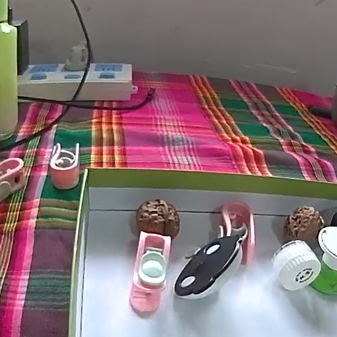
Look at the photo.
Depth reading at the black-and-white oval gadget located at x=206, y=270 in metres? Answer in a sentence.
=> The black-and-white oval gadget located at x=206, y=270 sits 0.188 meters from the camera.
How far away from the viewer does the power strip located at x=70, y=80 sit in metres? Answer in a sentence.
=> The power strip located at x=70, y=80 appears at a camera distance of 0.419 meters.
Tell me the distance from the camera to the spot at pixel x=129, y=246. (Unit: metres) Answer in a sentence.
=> Looking through the camera, the spot at pixel x=129, y=246 is about 0.230 meters away.
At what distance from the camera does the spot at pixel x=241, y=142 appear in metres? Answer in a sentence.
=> The z-distance from the camera to the spot at pixel x=241, y=142 is 0.380 meters.
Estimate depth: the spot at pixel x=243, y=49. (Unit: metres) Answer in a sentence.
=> The spot at pixel x=243, y=49 lies at roughly 0.624 meters from the camera.
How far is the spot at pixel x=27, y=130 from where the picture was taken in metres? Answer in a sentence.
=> The distance from the camera to the spot at pixel x=27, y=130 is 0.362 meters.
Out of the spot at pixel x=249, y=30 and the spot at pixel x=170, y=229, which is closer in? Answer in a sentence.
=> The nearer to the camera, of the spot at pixel x=249, y=30 and the spot at pixel x=170, y=229, is the spot at pixel x=170, y=229.
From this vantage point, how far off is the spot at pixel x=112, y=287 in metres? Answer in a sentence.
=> The distance from the camera to the spot at pixel x=112, y=287 is 0.201 meters.
